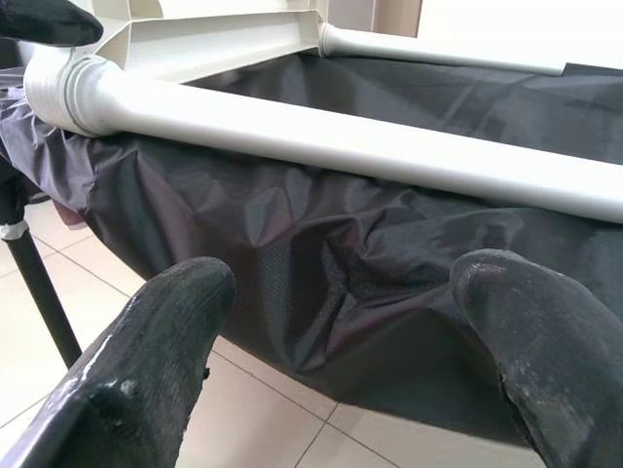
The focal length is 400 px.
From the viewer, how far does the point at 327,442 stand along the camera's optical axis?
828 millimetres

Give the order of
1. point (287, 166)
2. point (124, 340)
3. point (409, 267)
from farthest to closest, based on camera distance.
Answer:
point (287, 166) > point (409, 267) > point (124, 340)

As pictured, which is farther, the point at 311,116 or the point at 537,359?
the point at 311,116

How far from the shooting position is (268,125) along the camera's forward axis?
0.217 metres

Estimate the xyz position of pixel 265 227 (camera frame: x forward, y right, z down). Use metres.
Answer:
(0.191, -0.023, 0.000)

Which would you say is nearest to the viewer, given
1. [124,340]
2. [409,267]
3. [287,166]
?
[124,340]

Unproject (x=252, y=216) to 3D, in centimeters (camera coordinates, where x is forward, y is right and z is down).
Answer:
(19.5, -2.9, -0.6)

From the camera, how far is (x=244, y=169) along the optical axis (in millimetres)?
225

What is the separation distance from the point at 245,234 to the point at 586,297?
147mm

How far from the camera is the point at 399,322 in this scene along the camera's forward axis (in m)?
0.154

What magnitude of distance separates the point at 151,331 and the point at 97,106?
215mm

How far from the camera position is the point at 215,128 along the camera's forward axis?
22.3cm

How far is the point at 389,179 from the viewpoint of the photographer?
20.4cm

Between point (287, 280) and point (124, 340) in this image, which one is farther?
point (287, 280)

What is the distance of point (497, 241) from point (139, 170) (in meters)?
0.191

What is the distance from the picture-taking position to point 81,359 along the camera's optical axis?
6.2 centimetres

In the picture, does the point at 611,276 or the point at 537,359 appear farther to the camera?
the point at 611,276

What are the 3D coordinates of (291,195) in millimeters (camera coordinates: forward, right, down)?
(203, -10, -17)

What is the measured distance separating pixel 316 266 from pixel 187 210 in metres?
0.077

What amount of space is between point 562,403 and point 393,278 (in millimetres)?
102

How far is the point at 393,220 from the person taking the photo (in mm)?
179

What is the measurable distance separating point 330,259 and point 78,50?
202mm

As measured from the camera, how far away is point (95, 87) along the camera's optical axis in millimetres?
233
